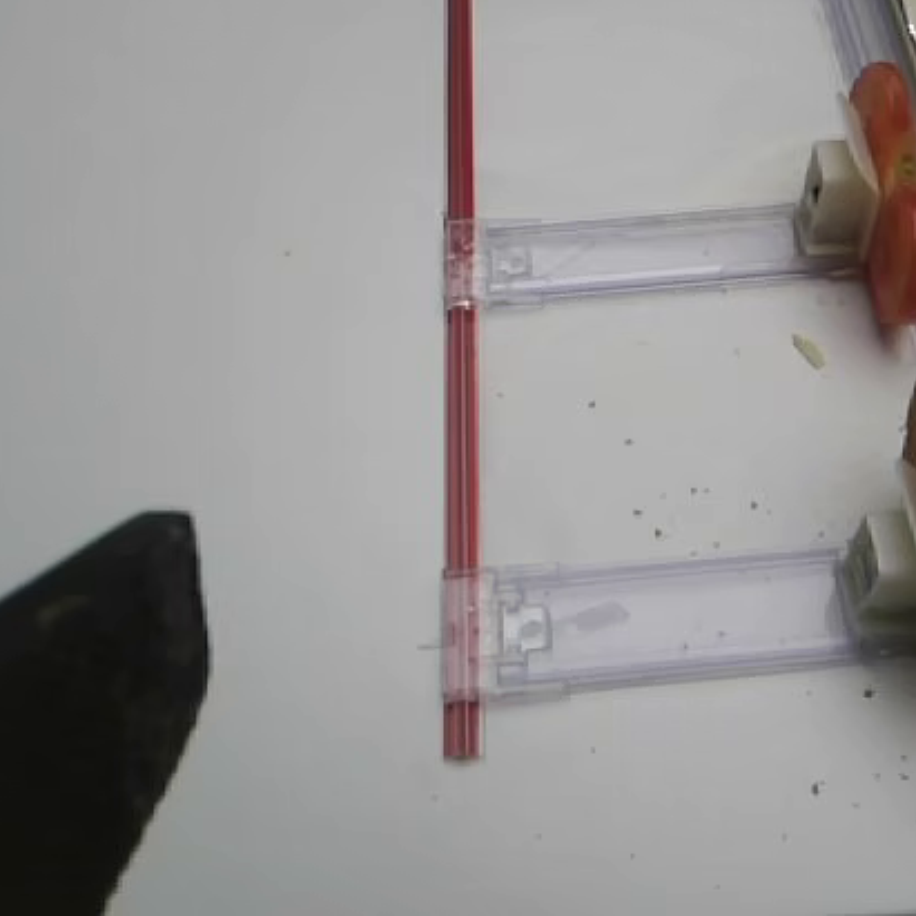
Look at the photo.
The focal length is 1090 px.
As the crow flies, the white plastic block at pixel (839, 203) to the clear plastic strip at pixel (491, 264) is 0.13 m.
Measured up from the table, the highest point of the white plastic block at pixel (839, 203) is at 0.05 m.
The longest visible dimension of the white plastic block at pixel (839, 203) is 0.04 m.
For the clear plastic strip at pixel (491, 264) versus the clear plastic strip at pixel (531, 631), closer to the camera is the clear plastic strip at pixel (531, 631).
